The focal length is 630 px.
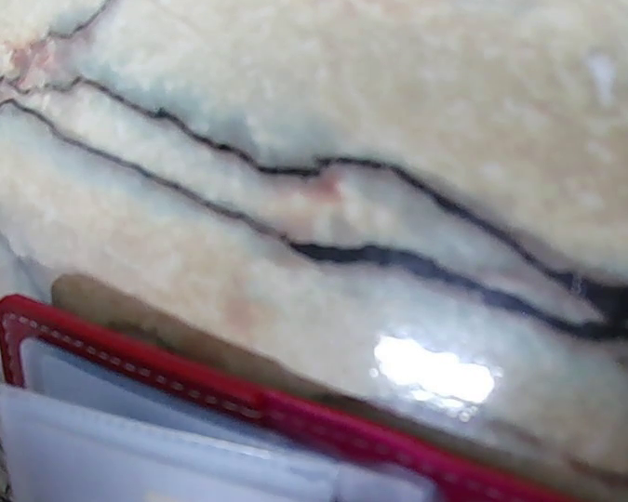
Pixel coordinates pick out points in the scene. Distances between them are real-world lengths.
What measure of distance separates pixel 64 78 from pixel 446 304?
0.07 meters

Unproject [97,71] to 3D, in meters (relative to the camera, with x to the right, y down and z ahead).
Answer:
(-0.033, -0.028, 0.087)

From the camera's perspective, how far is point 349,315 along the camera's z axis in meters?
0.07

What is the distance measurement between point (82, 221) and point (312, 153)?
1.75 inches

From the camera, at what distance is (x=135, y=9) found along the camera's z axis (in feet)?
0.27

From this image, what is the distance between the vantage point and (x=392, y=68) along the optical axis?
0.06 m

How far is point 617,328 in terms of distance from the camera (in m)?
0.06

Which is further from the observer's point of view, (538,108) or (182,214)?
(182,214)

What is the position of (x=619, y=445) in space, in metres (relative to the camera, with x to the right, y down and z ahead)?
(0.032, 0.020, 0.058)

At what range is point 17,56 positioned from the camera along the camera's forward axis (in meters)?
0.10

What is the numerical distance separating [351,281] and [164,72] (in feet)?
0.12

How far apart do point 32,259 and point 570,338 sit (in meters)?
0.09

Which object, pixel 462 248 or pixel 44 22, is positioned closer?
pixel 462 248

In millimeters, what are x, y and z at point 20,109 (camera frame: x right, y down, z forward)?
(-52, -27, 99)

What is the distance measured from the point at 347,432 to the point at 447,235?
26 millimetres

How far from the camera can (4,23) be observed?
0.10m

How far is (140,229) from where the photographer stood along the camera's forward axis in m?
0.09

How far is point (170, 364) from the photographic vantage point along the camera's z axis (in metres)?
0.08

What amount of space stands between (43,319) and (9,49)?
0.05 meters

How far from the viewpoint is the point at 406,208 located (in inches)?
2.62

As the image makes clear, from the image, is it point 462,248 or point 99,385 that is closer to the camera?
point 462,248
